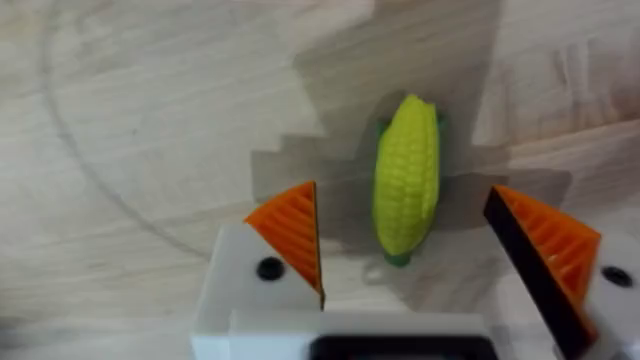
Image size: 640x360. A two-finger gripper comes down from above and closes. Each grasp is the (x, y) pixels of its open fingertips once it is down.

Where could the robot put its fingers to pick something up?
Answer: [[354, 178], [451, 180]]

